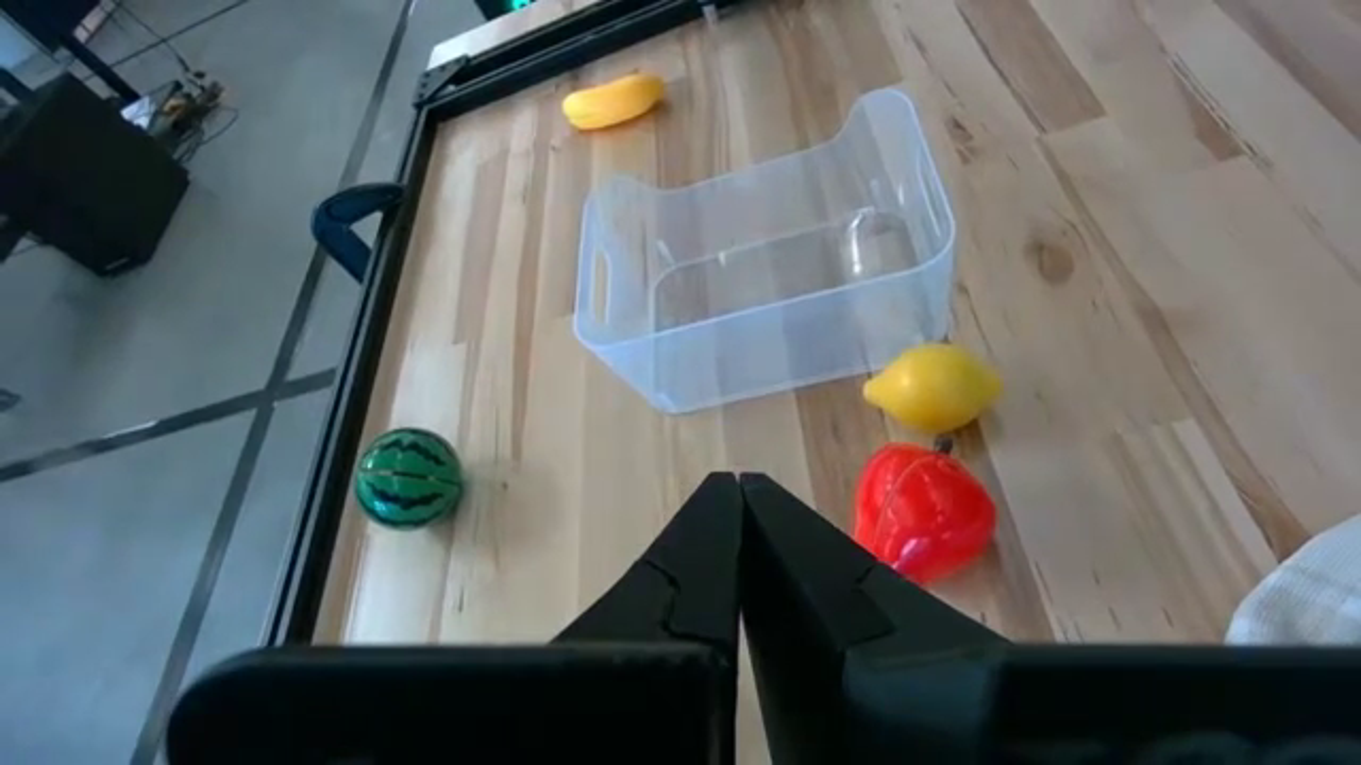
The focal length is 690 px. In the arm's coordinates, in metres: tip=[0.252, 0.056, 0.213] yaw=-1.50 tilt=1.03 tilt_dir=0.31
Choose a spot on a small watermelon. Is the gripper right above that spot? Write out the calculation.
Small watermelon: at (409, 477)
Spot straight below the gripper: (918, 742)
Gap right in the picture ≈ -0.254 m
Gap up in the picture ≈ 0.146 m
Picture right, in the arm's axes = (cos(yaw), sin(yaw)) = (cos(-1.50), sin(-1.50)) = (0.071, -0.997)
Picture up, in the arm's axes = (-sin(yaw), cos(yaw)) = (0.997, 0.071)
Move = gap right × picture right + gap up × picture up = -0.254 × (0.071, -0.997) + 0.146 × (0.997, 0.071) = (0.128, 0.264) m
Goal = tip + move = (0.252, 0.056) + (0.128, 0.264) = (0.380, 0.320) m
Distance to move = √(0.128² + 0.264²) = 0.293 m
Lined up (within 0.02 m)? 0.293 ≥ 0.02, so no
